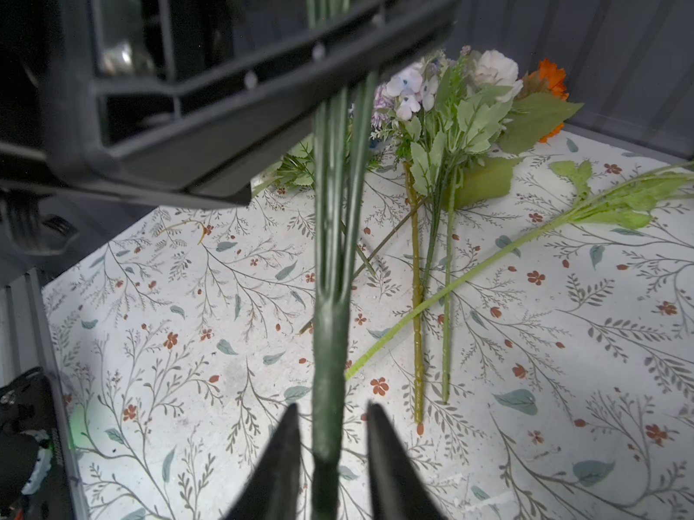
Query: Work out how far pixel (377,312) is from the camera's viewpoint.
a) 33.2 cm b) 47.2 cm
Result: a
Query: What's the depth to the thick stem at pixel (328,360)?
a) 12.6 cm b) 7.3 cm
Result: b
Query: Pixel (152,238) — depth?
a) 45.4 cm b) 92.1 cm
Result: a
Query: Which lies at a shorter distance from the camera: the loose flowers at pixel (417,347) or pixel (547,87)?
a) the loose flowers at pixel (417,347) b) pixel (547,87)
Result: a
Query: Compute the depth of pixel (216,472) in camera coordinates.
a) 27.1 cm b) 121.5 cm c) 12.8 cm d) 57.4 cm
Result: a
Query: What is the true 3D distance from pixel (547,87) to pixel (636,301)?
a) 11.0 cm b) 26.9 cm c) 42.2 cm d) 17.2 cm
Result: b
Query: how far away is the thick stem at pixel (328,360) from pixel (663,347)
a) 61.4 cm b) 35.3 cm c) 106.8 cm
Result: b
Query: how far apart the loose flowers at pixel (417,347) and pixel (216,472)
a) 211.6 cm b) 99.3 cm c) 46.6 cm d) 21.9 cm
Result: d
